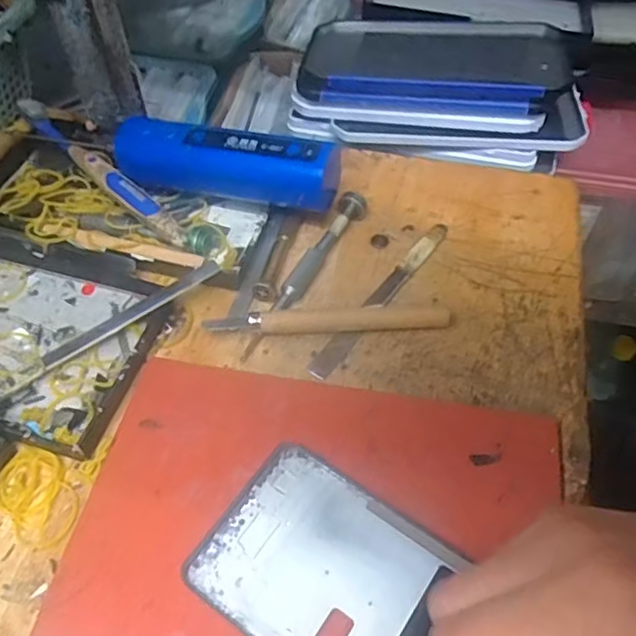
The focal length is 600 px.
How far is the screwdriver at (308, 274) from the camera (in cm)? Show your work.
Edge pixels: (357, 193), (244, 360)
Real span parallel to the image plane ≈ 11.4 cm
Apparent span = sqrt((357 - 244)^2 + (360 - 193)^2) = 202 px
Depth = focal length * real span / apparent span = 600 * 11.4 / 202 = 33.9 cm
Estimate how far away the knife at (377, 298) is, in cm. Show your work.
Edge pixels: (447, 228), (311, 375)
Real span parallel to the image plane ≈ 11.2 cm
Apparent span = sqrt((447 - 311)^2 + (375 - 228)^2) = 200 px
Depth = focal length * real span / apparent span = 600 * 11.2 / 200 = 33.6 cm
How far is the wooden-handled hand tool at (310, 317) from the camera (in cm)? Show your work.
Edge pixels: (201, 325), (450, 316)
Real span parallel to the image plane ≈ 13.2 cm
Apparent span = sqrt((450 - 201)^2 + (325 - 316)^2) = 249 px
Depth = focal length * real span / apparent span = 600 * 13.2 / 249 = 31.8 cm
